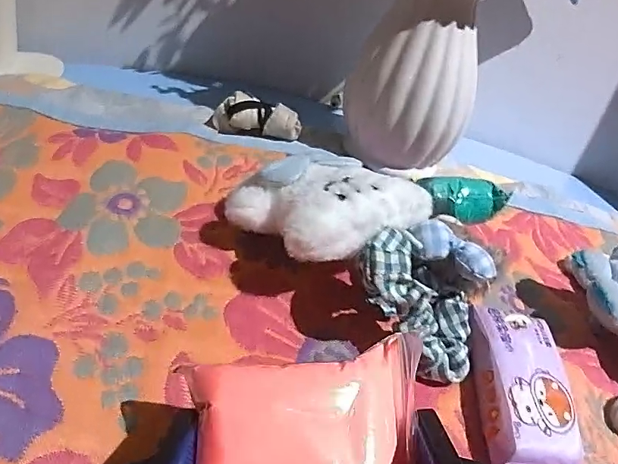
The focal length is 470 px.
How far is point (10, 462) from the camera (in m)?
0.123
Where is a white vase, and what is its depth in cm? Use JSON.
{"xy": [415, 89], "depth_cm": 26.6}
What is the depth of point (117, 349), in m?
0.167
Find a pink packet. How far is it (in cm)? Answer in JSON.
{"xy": [301, 438], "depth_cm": 10.8}
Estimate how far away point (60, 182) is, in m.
0.228
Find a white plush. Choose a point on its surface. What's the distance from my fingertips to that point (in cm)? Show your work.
Where the fingertips would meet: at (302, 420), depth ≈ 13.1 cm
White plush: at (331, 206), depth ≈ 18.2 cm
Forward = object depth - fingertip depth = 18.2 - 13.1 = 5.1 cm
Right of the fingertips ≈ 1.1 cm
Down from the fingertips ≈ -7.1 cm
Distance = √(forward² + right² + down²) = √(5.1² + 1.1² + (-7.1)²) = 8.8 cm
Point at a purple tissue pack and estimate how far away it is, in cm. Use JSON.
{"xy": [528, 392], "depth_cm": 17.0}
